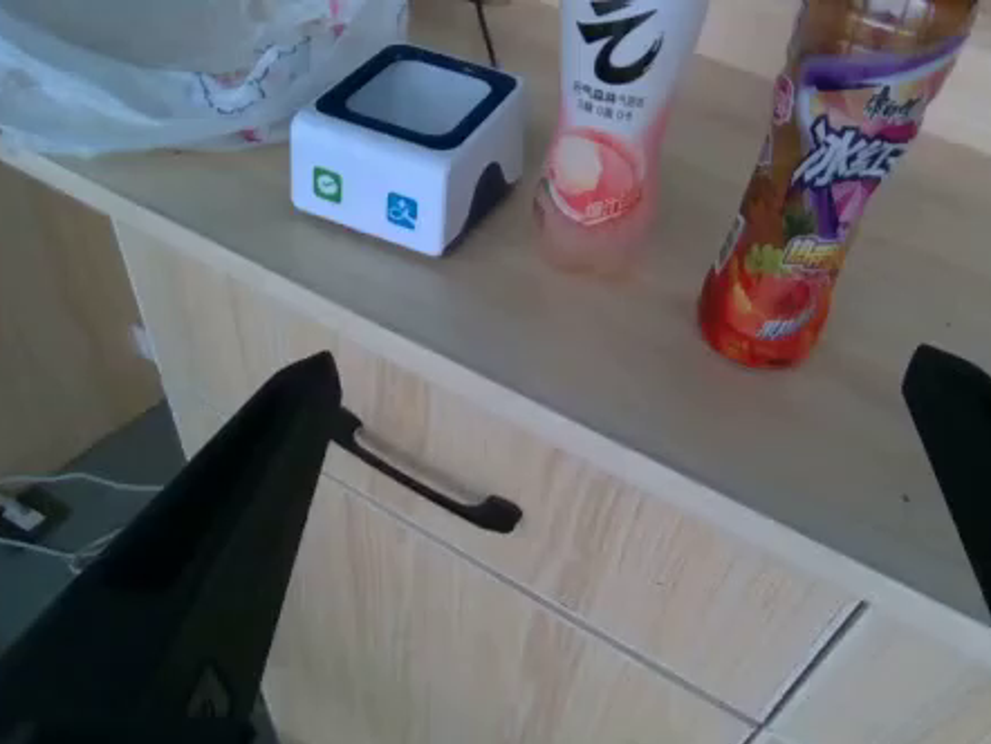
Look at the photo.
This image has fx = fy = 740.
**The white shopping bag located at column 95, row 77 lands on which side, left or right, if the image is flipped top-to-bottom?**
Left.

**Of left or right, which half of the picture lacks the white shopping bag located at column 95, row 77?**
Right.

